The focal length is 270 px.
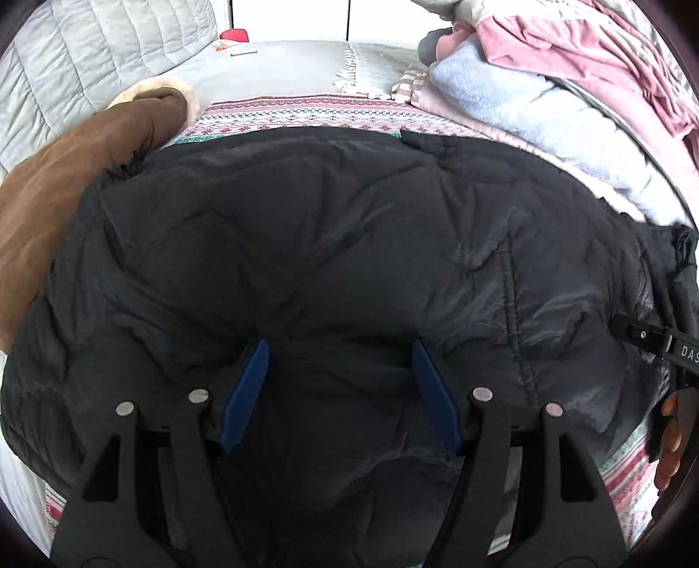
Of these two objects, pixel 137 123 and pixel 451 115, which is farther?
pixel 451 115

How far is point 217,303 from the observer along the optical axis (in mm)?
124

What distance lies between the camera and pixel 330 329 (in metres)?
0.126

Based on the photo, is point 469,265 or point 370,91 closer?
point 469,265

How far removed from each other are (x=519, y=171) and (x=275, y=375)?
10.67 inches

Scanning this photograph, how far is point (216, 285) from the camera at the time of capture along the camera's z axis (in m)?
0.128

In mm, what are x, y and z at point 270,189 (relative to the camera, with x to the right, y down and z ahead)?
(-44, -56, 156)

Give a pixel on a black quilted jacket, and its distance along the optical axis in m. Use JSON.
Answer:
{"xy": [331, 227], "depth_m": 0.148}

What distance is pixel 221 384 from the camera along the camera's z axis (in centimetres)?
7.6

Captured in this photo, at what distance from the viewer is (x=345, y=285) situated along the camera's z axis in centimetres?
13.3

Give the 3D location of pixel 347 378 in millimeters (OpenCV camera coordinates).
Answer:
(3, 44, 116)

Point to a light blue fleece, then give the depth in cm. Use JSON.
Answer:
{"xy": [493, 101], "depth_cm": 26.0}

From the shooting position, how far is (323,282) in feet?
0.438

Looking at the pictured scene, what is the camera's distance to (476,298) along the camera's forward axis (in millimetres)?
134

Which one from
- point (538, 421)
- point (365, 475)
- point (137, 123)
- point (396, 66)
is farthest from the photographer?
point (396, 66)

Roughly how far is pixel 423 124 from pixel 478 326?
34.3 centimetres

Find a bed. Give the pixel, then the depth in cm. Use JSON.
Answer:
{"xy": [279, 65], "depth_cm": 53.4}

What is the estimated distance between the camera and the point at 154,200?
0.484 feet

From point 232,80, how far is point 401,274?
0.630 meters

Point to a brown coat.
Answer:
(65, 184)

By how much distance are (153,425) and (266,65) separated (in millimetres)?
807

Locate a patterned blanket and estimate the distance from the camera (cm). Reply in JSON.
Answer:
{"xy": [305, 114], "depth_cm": 34.2}
